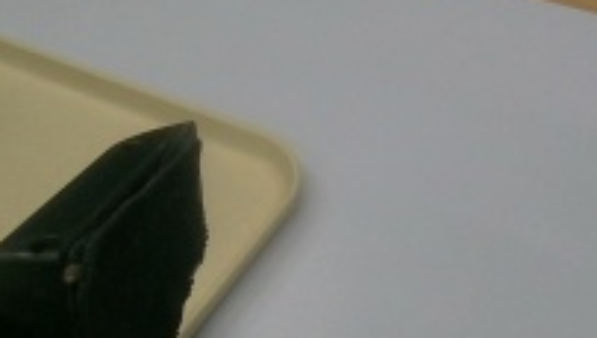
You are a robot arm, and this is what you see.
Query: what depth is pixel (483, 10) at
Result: ~414 millimeters
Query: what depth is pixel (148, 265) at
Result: ~81 millimeters
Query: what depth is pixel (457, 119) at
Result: ~324 millimeters
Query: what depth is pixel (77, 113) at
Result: ~325 millimeters
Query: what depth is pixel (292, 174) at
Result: ~279 millimeters
